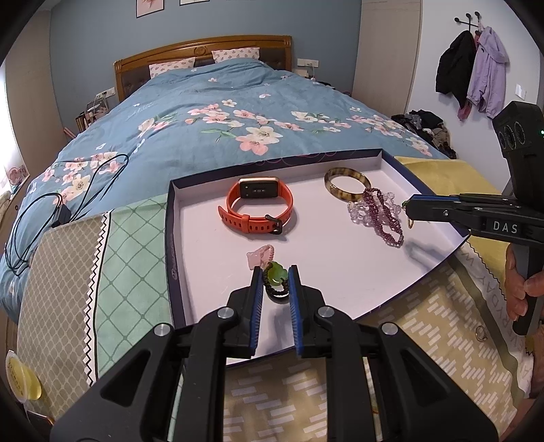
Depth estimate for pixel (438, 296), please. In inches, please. Approximately 6 in.
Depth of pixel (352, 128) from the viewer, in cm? Roughly 65 cm.
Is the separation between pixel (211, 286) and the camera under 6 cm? nope
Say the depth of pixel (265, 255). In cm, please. Its depth is about 15 cm.
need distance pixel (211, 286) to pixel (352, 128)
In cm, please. About 70 cm apart.
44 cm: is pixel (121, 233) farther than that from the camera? nope
